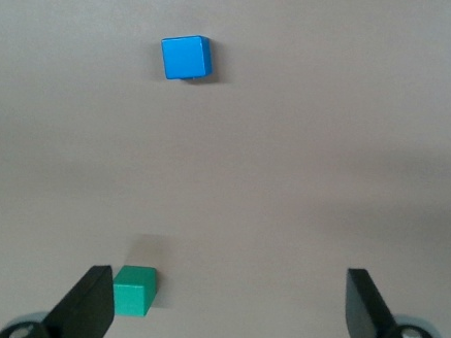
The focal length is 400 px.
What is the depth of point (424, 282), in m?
0.576
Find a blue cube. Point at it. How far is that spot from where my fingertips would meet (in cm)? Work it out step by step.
Where the fingertips would meet: at (234, 278), depth ≈ 16.4 cm
Blue cube: at (188, 59), depth ≈ 47.9 cm
Forward = object depth - fingertip depth = 47.9 - 16.4 = 31.5 cm
Right of the fingertips ≈ -7.6 cm
Down from the fingertips ≈ -14.9 cm
Distance = √(forward² + right² + down²) = √(31.5² + (-7.6)² + (-14.9)²) = 35.7 cm
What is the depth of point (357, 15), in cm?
50.9
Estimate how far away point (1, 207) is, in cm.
58.4
